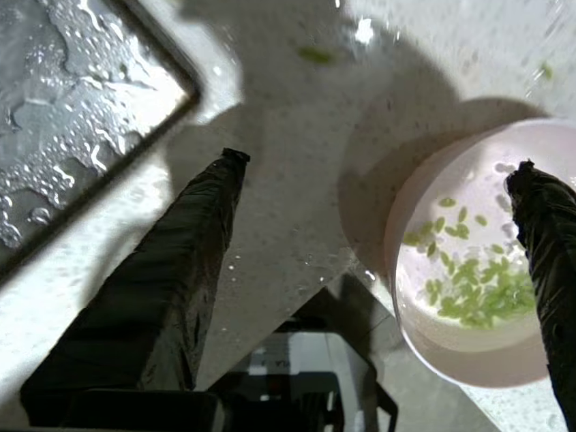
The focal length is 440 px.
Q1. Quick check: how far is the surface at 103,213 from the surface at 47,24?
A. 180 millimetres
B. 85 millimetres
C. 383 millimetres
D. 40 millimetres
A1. B

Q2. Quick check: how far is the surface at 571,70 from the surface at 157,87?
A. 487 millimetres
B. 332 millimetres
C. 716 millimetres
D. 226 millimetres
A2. D

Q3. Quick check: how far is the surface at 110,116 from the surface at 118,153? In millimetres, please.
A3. 17 millimetres.

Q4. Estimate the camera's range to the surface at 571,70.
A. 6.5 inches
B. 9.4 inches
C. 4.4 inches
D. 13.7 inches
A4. B

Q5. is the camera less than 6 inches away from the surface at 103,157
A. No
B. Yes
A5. A

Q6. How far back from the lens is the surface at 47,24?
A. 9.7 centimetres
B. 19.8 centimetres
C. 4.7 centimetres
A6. B

